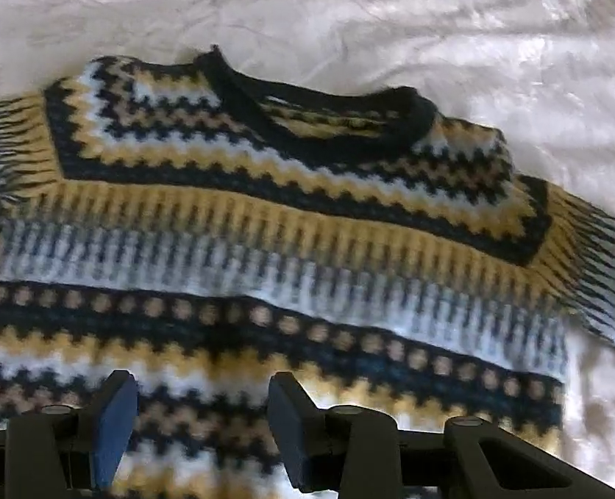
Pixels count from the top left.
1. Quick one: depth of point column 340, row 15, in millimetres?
Point column 340, row 15 sits about 513 mm away.
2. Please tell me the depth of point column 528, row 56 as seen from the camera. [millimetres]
534 mm, roughly.
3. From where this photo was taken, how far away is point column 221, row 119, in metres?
About 0.405 m.
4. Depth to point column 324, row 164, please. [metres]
Roughly 0.403 m.
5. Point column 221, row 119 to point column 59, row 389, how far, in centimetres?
roughly 23.1 cm
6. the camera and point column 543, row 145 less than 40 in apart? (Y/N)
Y
